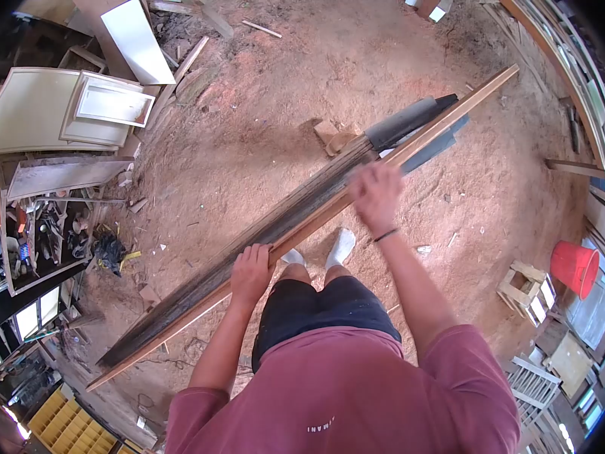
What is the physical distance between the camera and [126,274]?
56.38 inches

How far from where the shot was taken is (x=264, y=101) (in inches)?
47.09

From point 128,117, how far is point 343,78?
1.36 m

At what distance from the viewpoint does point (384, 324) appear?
0.57 metres

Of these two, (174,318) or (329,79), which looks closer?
(174,318)

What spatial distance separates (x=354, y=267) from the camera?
137.4 centimetres

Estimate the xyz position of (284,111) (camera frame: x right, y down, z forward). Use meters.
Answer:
(-0.098, -0.657, 1.203)

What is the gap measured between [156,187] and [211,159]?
433 millimetres

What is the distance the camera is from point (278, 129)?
1.23 m

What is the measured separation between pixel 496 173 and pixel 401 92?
0.91 metres

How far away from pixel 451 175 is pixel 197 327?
206.6 cm

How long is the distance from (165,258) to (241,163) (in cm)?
84.3

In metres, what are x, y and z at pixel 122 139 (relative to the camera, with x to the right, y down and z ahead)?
(-1.225, -0.618, 1.157)

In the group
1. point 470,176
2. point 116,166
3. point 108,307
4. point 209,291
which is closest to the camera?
point 209,291

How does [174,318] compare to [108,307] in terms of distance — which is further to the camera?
[108,307]

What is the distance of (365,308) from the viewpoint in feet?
1.96

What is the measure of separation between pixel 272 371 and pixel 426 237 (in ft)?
4.29

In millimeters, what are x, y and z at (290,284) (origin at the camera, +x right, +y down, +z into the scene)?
(-44, 221, 875)

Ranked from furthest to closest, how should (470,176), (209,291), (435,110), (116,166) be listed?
(470,176) > (116,166) > (209,291) > (435,110)

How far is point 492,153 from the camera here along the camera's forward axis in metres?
1.18

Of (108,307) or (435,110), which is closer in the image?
(435,110)

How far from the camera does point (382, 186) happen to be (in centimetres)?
46.0

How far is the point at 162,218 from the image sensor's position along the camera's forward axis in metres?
1.34
